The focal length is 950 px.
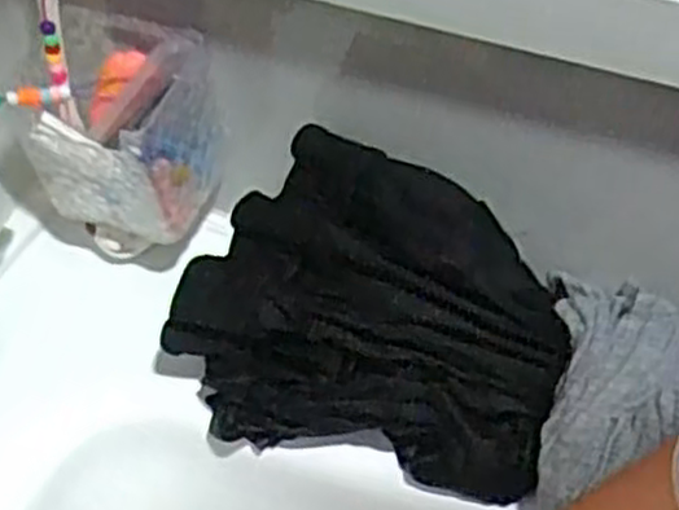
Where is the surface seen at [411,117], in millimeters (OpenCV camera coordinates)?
(41, -78, 547)

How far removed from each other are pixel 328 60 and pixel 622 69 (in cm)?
16.5

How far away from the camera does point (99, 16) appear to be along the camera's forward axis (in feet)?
1.917

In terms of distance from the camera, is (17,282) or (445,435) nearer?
(445,435)

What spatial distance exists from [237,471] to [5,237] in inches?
9.06

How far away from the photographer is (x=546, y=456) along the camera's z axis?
19.21 inches

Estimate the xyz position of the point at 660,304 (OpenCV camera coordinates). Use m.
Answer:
(0.181, 0.028, 0.528)

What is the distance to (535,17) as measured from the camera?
1.456 ft

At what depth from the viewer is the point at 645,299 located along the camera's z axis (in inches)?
20.80

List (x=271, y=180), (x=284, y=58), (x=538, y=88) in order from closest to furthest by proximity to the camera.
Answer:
(x=538, y=88) → (x=284, y=58) → (x=271, y=180)

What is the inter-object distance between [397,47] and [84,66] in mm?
223

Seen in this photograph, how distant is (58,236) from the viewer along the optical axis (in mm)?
662

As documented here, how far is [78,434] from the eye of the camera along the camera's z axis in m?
0.703

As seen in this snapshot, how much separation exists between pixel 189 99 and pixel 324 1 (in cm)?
10.8

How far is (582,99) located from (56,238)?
371mm

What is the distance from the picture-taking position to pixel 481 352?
51.1cm

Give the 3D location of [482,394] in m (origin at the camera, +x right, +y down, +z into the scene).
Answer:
(0.078, 0.076, 0.511)

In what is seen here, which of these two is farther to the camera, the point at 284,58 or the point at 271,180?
the point at 271,180

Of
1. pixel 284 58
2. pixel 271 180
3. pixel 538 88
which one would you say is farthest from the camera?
pixel 271 180

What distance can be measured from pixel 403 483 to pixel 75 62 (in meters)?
0.335

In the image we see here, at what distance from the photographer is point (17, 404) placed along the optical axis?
0.685 metres

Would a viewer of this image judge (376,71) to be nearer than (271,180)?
Yes

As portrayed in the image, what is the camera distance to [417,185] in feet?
1.766
